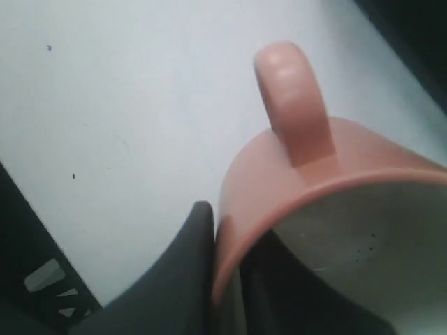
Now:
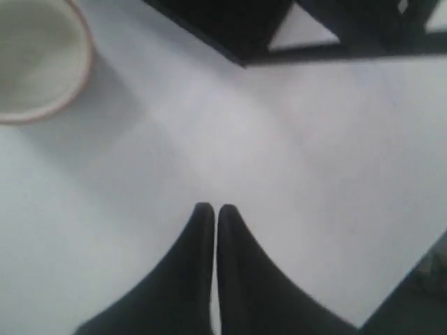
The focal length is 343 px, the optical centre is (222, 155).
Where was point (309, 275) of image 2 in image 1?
out of view
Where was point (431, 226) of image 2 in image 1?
out of view
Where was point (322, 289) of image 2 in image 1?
out of view
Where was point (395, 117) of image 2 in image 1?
out of view
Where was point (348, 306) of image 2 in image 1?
out of view
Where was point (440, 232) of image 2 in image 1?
out of view
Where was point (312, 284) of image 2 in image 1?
out of view
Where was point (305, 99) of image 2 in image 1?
out of view
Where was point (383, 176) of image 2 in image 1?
out of view
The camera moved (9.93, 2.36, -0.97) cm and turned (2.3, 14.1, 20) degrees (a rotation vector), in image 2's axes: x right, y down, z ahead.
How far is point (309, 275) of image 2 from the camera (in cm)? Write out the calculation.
Match in image 1: out of view, so can't triangulate
Depth by eye ≈ 40.3 cm
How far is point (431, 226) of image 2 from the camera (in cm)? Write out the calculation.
Match in image 1: out of view, so can't triangulate
Depth by eye ≈ 46.9 cm
